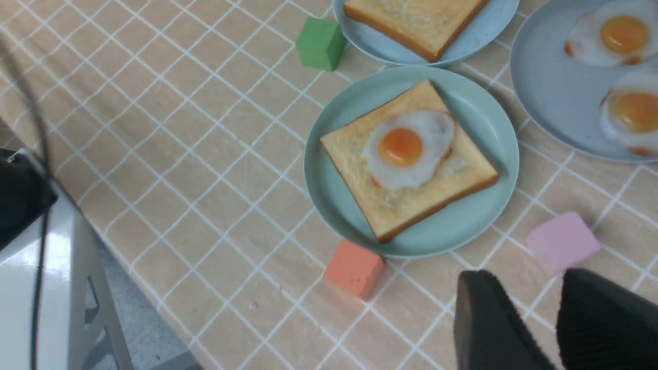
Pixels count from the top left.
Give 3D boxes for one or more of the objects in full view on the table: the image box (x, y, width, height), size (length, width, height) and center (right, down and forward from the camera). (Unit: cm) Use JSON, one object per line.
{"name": "light green plate", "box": [304, 67, 215, 190], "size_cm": [18.4, 17.7, 1.5], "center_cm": [7.0, -2.4, 41.8]}
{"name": "green block", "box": [296, 17, 51, 54], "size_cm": [4.0, 4.0, 3.3], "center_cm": [-0.6, -13.7, 47.1]}

